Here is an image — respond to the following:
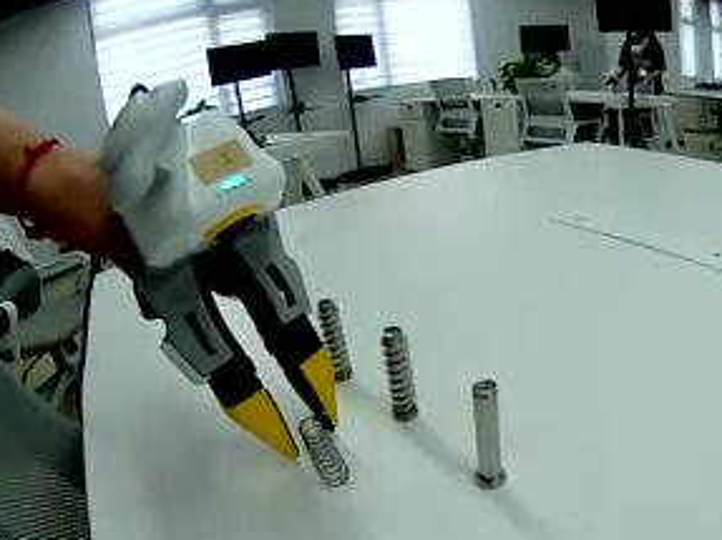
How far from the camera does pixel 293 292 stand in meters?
0.306

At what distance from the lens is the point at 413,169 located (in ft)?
16.769

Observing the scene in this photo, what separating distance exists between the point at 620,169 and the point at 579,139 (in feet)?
9.674

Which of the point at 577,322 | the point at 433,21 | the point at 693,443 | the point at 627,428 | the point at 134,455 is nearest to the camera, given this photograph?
the point at 693,443

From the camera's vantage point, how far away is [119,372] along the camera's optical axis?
0.465 meters

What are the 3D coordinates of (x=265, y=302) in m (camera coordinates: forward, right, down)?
(0.300, -0.055, 0.018)

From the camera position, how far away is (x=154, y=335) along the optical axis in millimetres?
532

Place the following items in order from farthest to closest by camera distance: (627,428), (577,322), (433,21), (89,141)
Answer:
(433,21), (89,141), (577,322), (627,428)

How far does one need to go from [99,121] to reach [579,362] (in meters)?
4.697

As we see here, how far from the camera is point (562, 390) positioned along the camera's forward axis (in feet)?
1.042

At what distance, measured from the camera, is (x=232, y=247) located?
0.292 m

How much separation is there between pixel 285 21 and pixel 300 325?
503.0 cm

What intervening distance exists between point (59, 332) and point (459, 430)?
1.843 metres

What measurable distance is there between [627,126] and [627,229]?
345.4 centimetres

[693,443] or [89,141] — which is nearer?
[693,443]

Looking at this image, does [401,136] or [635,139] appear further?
[401,136]

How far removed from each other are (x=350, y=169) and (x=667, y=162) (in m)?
4.346

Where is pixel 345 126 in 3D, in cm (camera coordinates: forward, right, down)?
(511.5, -17.0, -141.9)

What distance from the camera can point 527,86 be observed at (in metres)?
3.713

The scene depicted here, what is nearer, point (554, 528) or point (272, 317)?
point (554, 528)

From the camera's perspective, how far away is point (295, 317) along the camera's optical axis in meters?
0.304

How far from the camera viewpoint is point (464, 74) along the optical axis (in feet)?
18.108

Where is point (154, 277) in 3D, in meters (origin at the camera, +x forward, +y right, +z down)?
(0.263, -0.107, 0.001)
